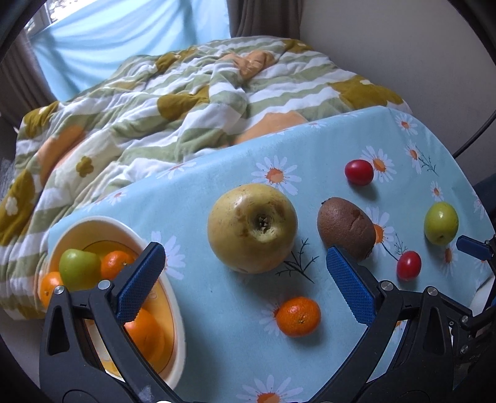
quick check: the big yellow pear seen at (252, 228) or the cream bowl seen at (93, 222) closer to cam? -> The big yellow pear.
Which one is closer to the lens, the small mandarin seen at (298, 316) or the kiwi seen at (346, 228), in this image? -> The small mandarin.
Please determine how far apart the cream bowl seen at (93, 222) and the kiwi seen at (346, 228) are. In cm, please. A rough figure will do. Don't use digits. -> Twenty-four centimetres.
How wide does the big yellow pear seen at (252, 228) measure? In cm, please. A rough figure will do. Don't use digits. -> Seven centimetres.
